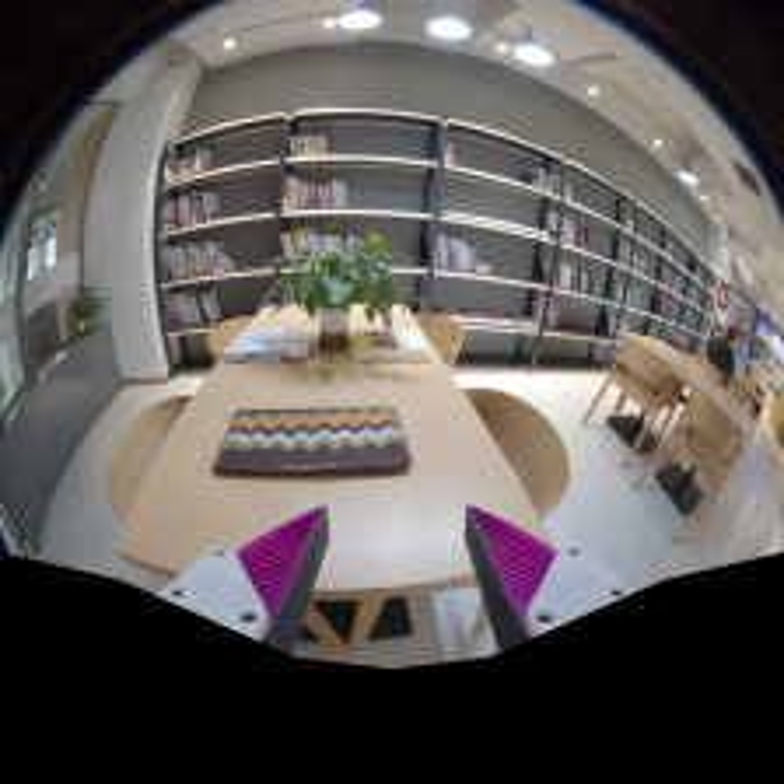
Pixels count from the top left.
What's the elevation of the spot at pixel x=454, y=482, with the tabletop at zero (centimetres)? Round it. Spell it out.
zero centimetres

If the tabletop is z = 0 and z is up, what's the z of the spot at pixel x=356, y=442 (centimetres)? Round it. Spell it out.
two centimetres

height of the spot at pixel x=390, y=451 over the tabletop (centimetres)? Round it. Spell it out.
two centimetres

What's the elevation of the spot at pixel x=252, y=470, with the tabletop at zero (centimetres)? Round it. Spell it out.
two centimetres

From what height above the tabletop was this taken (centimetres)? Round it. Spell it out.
thirty-eight centimetres

